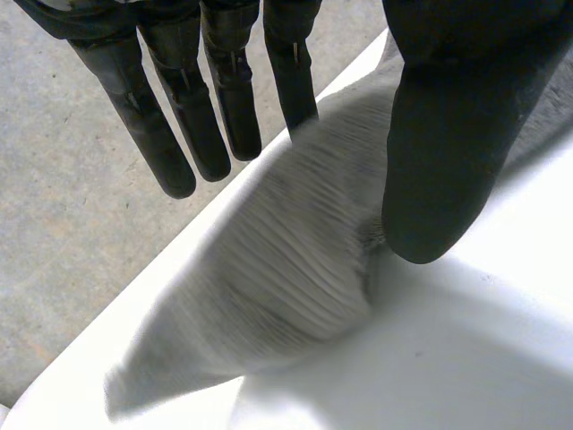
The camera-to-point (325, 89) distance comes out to 738 mm.
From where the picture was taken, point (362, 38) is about 769 mm away.
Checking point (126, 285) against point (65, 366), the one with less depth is point (65, 366).
